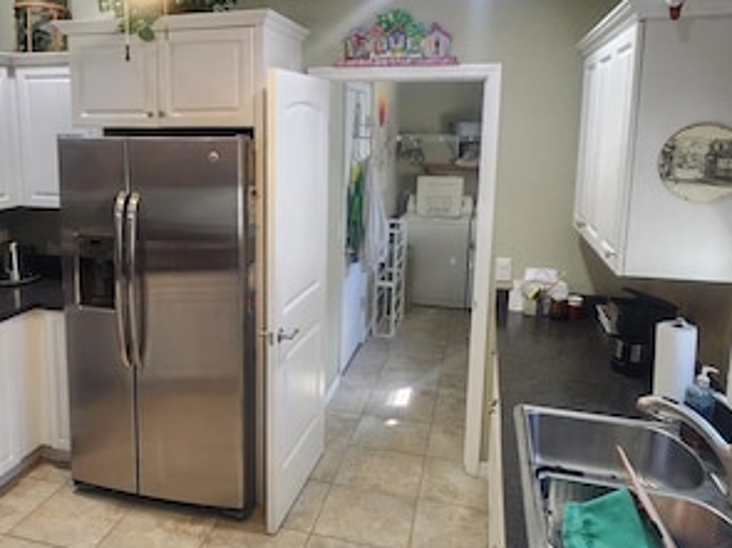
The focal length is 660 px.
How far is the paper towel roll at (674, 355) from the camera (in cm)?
197.7
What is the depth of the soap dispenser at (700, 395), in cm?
189.9
